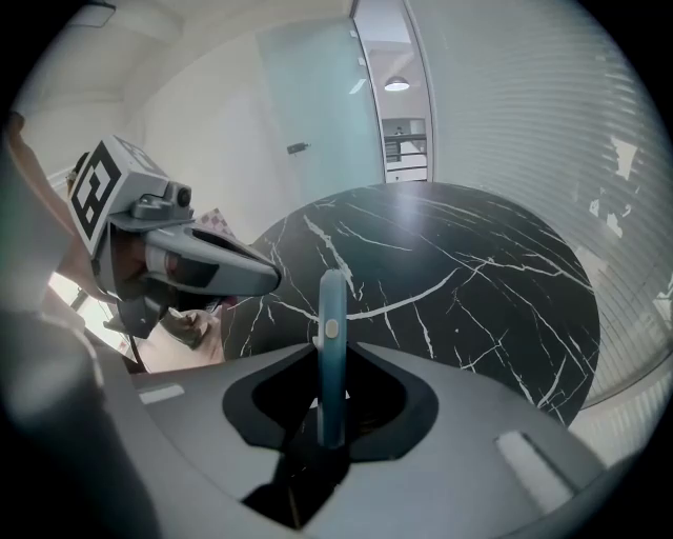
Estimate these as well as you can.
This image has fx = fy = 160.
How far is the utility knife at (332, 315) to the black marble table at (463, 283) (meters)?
Around 0.192 meters.
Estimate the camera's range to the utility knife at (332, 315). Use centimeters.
Somewhere near 9.3 centimeters.
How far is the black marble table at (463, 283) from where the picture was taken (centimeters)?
I'd estimate 17.8 centimeters.
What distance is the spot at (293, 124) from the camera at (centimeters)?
Its depth is about 118.0 centimeters.
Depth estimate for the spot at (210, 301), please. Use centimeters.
It's about 13.1 centimeters away.
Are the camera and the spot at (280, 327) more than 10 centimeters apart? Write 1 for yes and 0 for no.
1
